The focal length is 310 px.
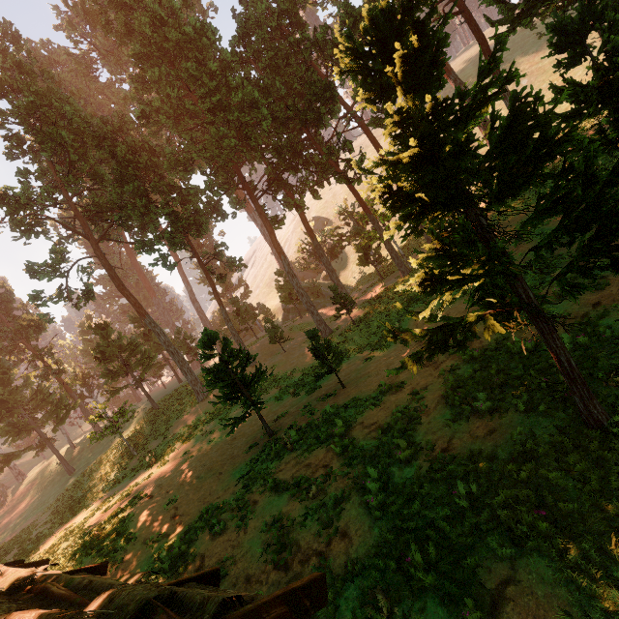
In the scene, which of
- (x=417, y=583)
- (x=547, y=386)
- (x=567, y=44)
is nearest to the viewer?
(x=417, y=583)

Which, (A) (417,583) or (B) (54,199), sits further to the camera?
(B) (54,199)

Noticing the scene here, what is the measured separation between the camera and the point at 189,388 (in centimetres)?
3306

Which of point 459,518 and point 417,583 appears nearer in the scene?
point 417,583

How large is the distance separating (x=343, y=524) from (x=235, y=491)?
622 centimetres

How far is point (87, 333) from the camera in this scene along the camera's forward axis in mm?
47812

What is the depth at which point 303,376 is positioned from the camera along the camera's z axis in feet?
73.0

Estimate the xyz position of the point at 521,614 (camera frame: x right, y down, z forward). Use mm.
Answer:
(3207, 4610, 4676)

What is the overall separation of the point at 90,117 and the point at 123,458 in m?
30.5

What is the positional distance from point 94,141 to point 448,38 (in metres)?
29.7

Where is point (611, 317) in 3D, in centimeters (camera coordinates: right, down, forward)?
(861, 23, 882)

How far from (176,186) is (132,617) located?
27.5m

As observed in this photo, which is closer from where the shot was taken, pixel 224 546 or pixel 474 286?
pixel 224 546

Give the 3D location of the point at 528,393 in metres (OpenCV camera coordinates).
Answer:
(5.47, 2.09, 7.73)

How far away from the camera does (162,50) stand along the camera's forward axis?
20656 mm

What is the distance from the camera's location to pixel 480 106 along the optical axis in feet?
14.8

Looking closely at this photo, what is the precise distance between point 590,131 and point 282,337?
29.1 meters

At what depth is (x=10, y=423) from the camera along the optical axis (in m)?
28.8

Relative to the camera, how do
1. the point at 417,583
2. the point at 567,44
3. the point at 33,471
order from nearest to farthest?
the point at 417,583, the point at 567,44, the point at 33,471

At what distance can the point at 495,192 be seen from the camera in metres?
5.55

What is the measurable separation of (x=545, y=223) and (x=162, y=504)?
2475cm

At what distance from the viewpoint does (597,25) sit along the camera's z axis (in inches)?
397

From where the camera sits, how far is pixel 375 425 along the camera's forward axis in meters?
10.9
